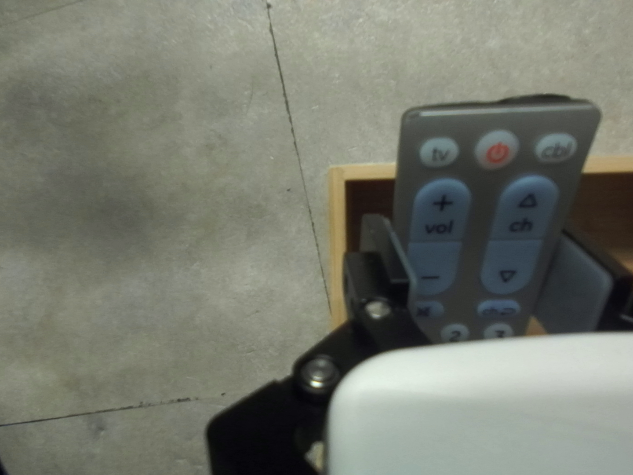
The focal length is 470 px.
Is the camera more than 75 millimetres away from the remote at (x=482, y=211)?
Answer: Yes.
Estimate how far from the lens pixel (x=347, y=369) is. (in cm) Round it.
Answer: That's 10 centimetres.
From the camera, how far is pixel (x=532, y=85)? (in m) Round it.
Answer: Around 0.30 metres.
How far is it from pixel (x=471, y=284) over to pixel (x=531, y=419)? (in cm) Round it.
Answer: Just about 8 centimetres.
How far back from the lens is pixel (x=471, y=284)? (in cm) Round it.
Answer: Estimated at 15 centimetres.
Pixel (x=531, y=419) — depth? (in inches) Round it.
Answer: 3 inches, roughly.
